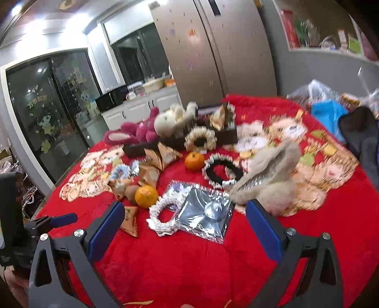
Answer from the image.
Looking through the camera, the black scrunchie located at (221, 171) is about 0.26 metres away.
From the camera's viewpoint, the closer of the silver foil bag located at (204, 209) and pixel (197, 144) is the silver foil bag located at (204, 209).
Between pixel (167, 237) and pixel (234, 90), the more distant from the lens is pixel (234, 90).
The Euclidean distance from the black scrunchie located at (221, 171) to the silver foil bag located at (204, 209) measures 0.09 metres.
